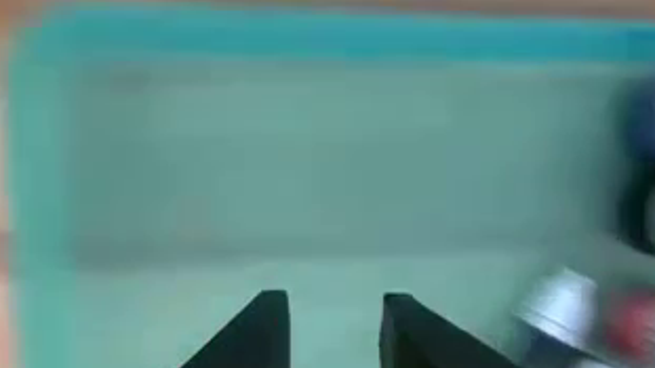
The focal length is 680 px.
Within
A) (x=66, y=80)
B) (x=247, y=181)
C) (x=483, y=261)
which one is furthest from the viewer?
(x=483, y=261)

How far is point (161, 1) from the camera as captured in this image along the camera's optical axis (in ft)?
0.69

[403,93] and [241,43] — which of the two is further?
[403,93]

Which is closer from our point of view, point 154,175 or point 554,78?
point 154,175

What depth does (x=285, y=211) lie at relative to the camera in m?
0.23

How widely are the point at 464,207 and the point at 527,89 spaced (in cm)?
4.9

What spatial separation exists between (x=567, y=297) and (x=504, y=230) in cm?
3.6

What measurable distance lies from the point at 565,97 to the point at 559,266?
0.06 m

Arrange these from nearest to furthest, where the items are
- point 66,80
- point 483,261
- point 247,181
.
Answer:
point 66,80 → point 247,181 → point 483,261

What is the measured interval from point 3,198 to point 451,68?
6.13 inches

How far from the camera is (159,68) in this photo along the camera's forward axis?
8.39 inches

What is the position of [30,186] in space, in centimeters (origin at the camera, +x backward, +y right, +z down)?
(-20.4, -9.1, 0.1)

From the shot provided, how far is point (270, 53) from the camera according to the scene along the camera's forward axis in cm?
22.4

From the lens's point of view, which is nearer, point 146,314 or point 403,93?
point 146,314

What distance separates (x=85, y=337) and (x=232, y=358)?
0.499ft

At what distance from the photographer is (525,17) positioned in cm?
25.3

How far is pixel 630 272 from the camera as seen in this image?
0.915 feet

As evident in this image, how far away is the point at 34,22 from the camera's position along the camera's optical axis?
0.656ft

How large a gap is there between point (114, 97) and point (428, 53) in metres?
0.11

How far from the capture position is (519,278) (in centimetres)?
26.2

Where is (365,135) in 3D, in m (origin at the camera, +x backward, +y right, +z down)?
(-0.238, 0.013, -0.017)

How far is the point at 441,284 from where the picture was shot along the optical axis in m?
0.25

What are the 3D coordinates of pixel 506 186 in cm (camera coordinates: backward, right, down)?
(-25.7, 6.6, 0.1)
